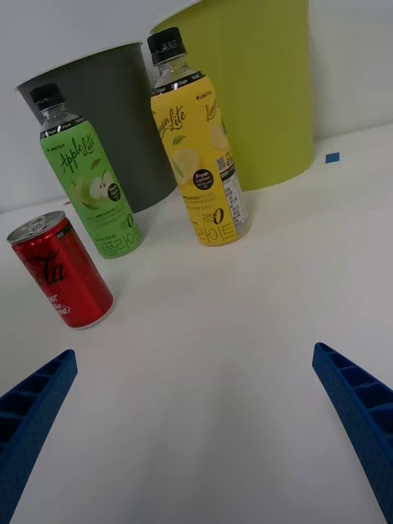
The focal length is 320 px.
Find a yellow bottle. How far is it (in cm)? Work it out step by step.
Pixel: (201, 153)
Edge pixels: (163, 31), (224, 244)
Apparent size = sqrt((224 - 163)^2 + (244 - 31)^2) = 222 px
Real size: about 20.6 cm
Depth = focal length * real size / apparent size = 320 * 20.6 / 222 = 29.7 cm
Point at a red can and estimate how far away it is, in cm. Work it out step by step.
Pixel: (61, 270)
Edge pixels: (31, 220), (97, 320)
Apparent size = sqrt((97 - 31)^2 + (320 - 220)^2) = 120 px
Real size: about 11.0 cm
Depth = focal length * real size / apparent size = 320 * 11.0 / 120 = 29.3 cm
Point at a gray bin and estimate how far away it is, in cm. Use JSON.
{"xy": [124, 107], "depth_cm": 46.5}
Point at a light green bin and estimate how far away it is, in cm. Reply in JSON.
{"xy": [258, 91], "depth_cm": 38.6}
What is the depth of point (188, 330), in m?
0.264
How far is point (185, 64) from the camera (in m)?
0.289
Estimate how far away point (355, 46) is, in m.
0.472
